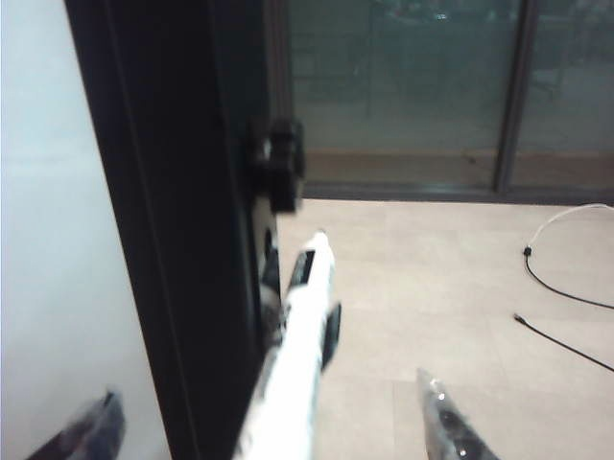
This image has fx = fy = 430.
How far to the left or right of where the gripper is pointing is the smooth white plastic-looking pen at [293, 375]? In cm, please. Answer in a sentence.
Answer: With respect to the gripper tips, the lateral displacement of the smooth white plastic-looking pen at [293, 375] is 0.4 cm to the right.
find the forward offset of the smooth white plastic-looking pen at [293, 375] from the fingertips along the gripper's axis
In cm, please. Answer in a sentence.
Answer: The fingertips would draw even with the smooth white plastic-looking pen at [293, 375] after a forward move of 0.9 cm.
